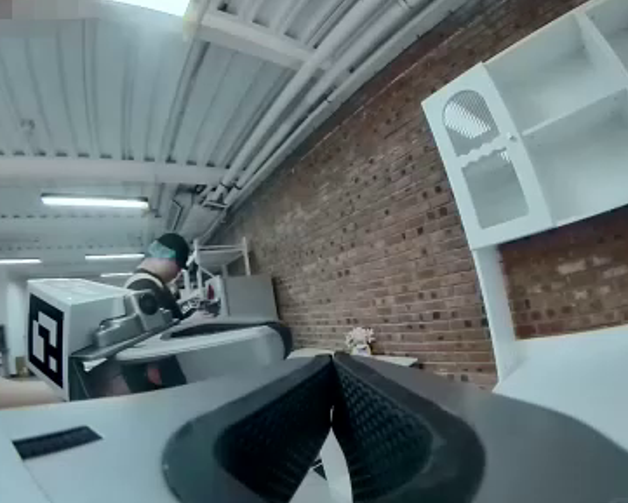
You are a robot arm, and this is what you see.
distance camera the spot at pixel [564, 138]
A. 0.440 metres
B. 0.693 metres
B
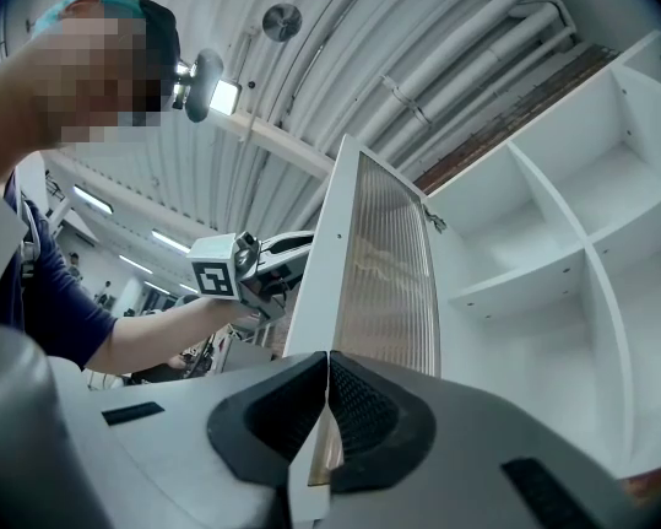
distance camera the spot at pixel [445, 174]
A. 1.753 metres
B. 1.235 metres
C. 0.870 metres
C
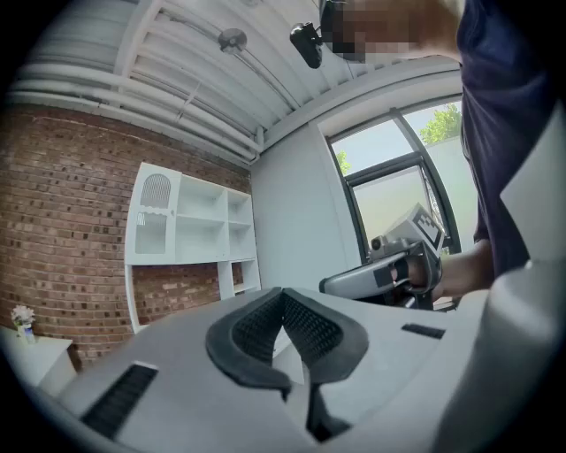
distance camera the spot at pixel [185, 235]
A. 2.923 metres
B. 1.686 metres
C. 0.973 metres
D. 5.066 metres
C
